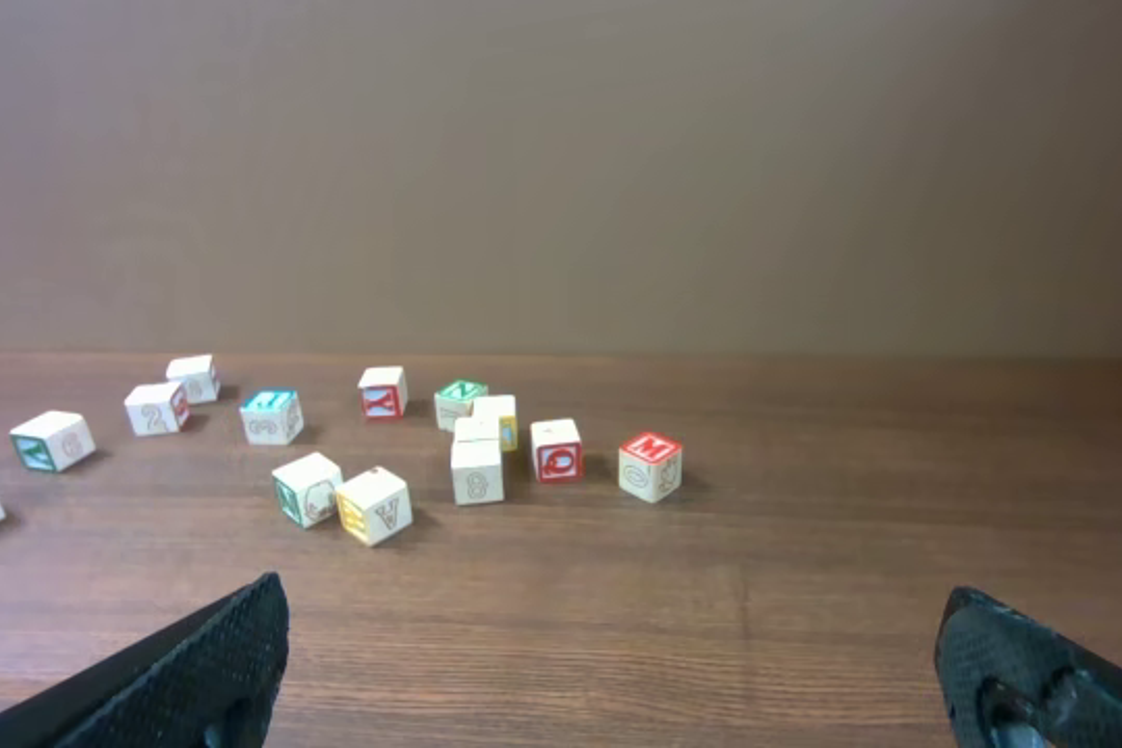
(1) How broad is the red cube near [651, 466], in inches?
Solution: roughly 1.6 inches
